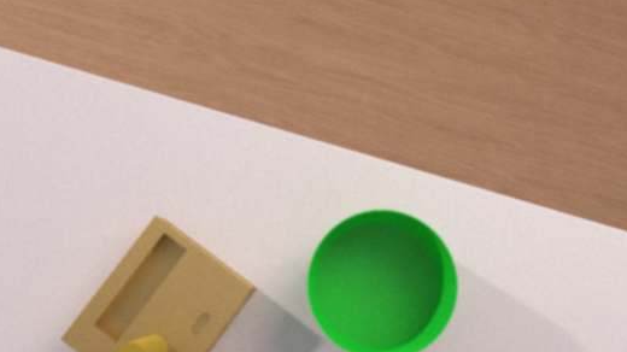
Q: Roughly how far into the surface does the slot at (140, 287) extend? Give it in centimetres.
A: approx. 1.6 cm
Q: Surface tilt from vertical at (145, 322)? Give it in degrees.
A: approx. 90°
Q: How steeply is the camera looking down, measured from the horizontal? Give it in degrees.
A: approx. 80°
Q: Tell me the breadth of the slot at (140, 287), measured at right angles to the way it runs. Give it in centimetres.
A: approx. 2.2 cm
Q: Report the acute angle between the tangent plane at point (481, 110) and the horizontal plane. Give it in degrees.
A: approx. 0°
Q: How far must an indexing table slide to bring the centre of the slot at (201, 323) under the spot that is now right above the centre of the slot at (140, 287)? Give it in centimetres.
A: approx. 5.4 cm
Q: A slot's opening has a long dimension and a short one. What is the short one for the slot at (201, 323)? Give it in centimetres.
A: approx. 0.9 cm
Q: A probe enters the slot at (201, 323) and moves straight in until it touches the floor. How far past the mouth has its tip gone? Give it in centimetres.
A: approx. 0.3 cm
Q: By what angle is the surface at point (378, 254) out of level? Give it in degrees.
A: approx. 0°
